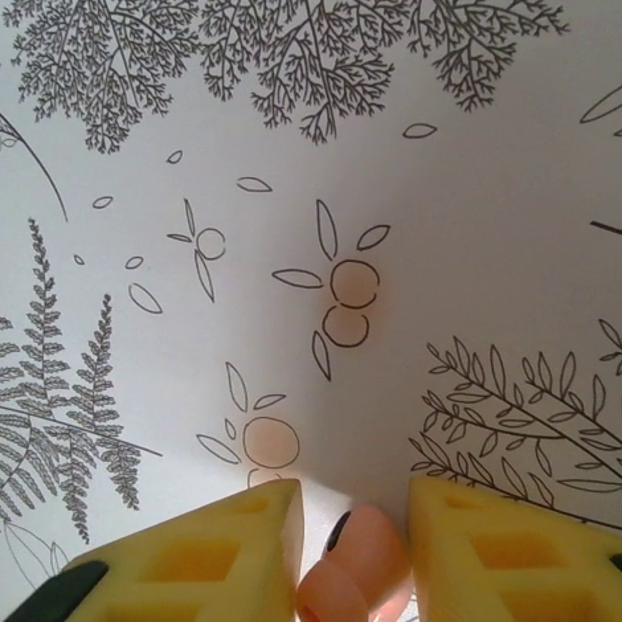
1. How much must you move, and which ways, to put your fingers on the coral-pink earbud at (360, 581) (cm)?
Right: 0.0 centimeters, down: 0.6 centimeters and back: 1.1 centimeters
